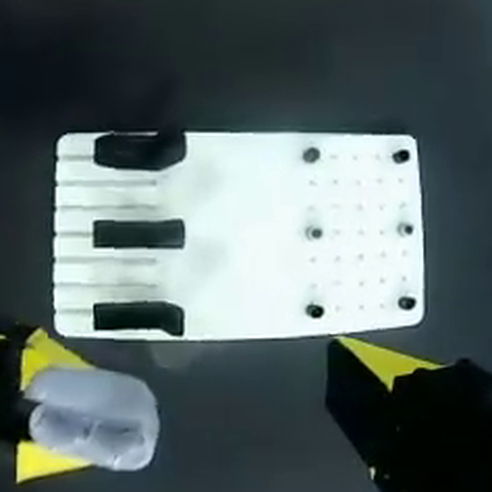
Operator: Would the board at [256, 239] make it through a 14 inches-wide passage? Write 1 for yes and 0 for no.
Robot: 1
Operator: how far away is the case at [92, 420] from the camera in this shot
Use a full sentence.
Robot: The case at [92, 420] appears at a camera distance of 5.7 inches.
